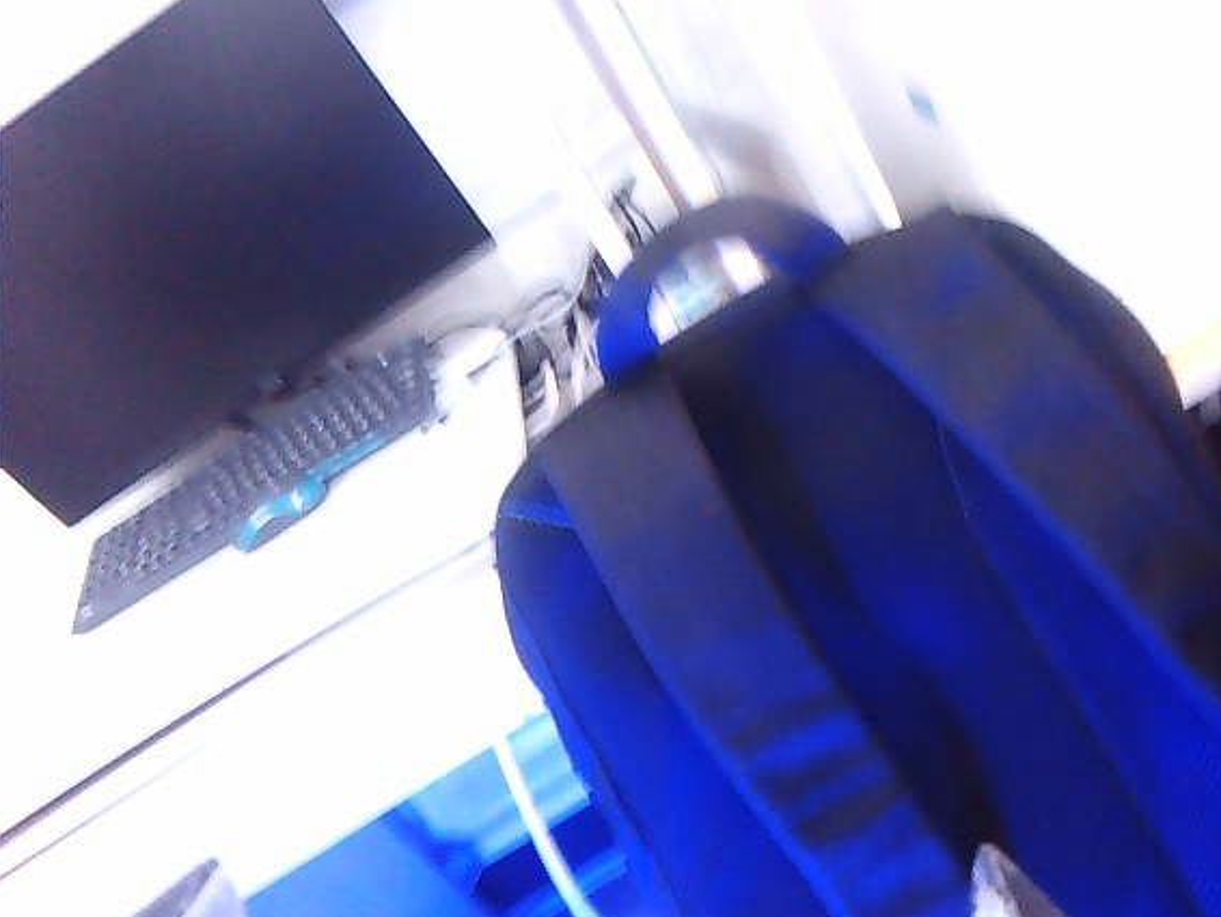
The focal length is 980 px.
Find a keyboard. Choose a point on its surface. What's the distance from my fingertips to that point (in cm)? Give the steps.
Where the fingertips would meet: at (608, 862), depth ≈ 9.6 cm
Keyboard: at (259, 473), depth ≈ 91.6 cm
Forward = object depth - fingertip depth = 91.6 - 9.6 = 82.0 cm
Right of the fingertips ≈ -40.1 cm
Down from the fingertips ≈ -4.3 cm
Distance = sqrt(forward^2 + right^2 + down^2) = sqrt(82.0^2 + (-40.1)^2 + (-4.3)^2) = 91.4 cm
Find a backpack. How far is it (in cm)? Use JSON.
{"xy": [861, 616], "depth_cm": 41.1}
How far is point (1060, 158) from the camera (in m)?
0.53
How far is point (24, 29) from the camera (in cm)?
77.6
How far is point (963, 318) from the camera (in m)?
0.38
